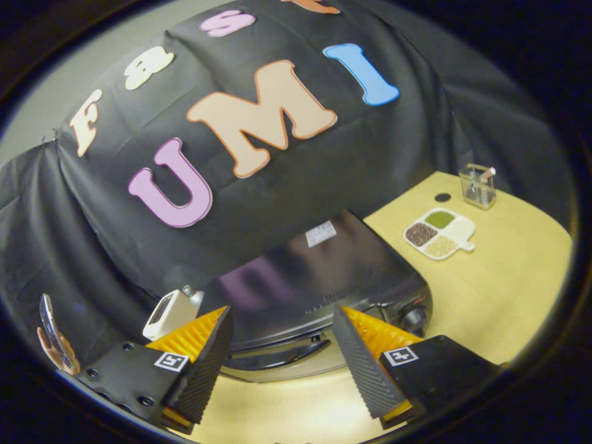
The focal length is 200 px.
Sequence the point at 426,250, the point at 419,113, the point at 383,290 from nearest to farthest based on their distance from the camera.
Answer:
the point at 383,290, the point at 426,250, the point at 419,113

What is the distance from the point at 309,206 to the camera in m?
0.631

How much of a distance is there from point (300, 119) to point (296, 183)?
22.1 cm

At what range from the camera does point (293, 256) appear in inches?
12.45

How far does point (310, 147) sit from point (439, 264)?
0.482m

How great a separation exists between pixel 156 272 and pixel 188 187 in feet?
1.494

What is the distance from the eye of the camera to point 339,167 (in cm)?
58.4

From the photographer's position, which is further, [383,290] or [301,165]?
[301,165]

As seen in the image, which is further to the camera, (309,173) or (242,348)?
(309,173)

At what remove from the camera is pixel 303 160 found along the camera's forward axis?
0.564 meters

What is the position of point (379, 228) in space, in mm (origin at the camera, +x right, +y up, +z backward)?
(253, -20, -575)

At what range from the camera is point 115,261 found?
24.14 inches

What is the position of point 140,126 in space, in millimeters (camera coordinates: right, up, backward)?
(-508, 380, -448)

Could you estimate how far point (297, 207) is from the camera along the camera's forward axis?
630mm

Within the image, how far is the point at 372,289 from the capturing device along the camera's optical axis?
0.178 m

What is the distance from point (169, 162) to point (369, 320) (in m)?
0.671

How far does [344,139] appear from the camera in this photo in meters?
0.545
